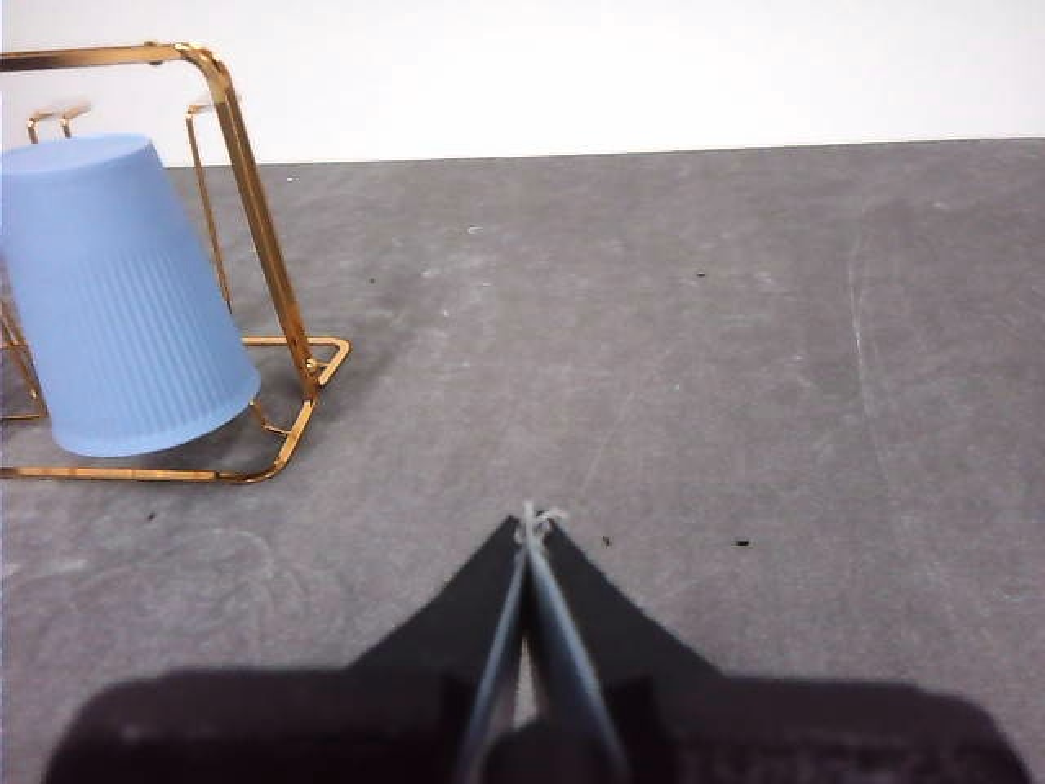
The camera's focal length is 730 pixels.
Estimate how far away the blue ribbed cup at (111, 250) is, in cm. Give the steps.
Physical size ≈ 11.9 cm
Edges: (78, 137), (168, 446)
Size in pixels = √((168 - 78)² + (446 - 137)²) = 322 px
Distance = focal length × physical size / size in pixels = 730 × 11.9 / 322 = 27.0 cm
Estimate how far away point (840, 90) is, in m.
0.682
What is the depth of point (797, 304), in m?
0.443
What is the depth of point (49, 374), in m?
0.282
